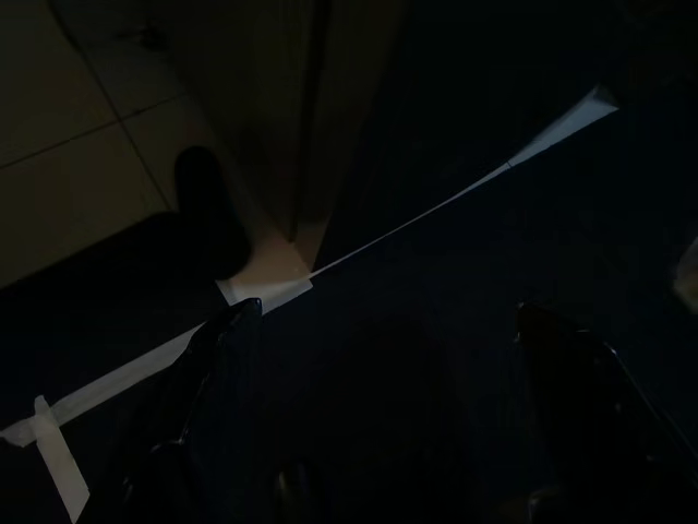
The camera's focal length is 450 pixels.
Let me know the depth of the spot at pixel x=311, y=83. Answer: around 31.7 centimeters
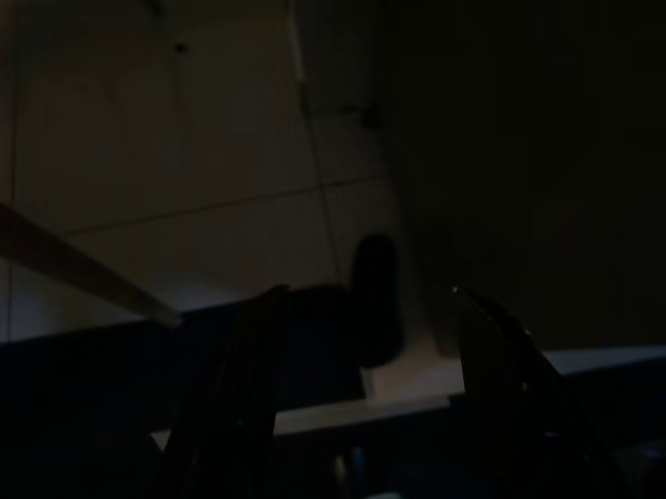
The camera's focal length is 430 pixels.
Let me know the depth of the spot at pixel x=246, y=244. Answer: around 73.4 centimeters
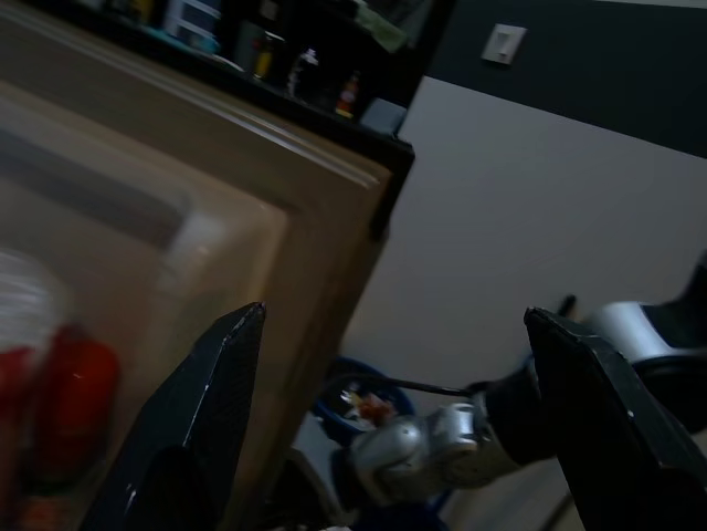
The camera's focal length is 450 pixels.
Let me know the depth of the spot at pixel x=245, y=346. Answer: around 9.8 centimeters
